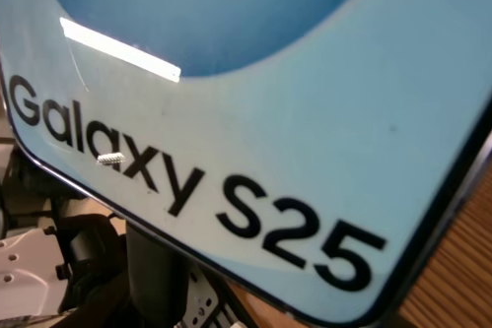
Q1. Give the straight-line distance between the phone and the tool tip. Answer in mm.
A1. It's 75 millimetres.

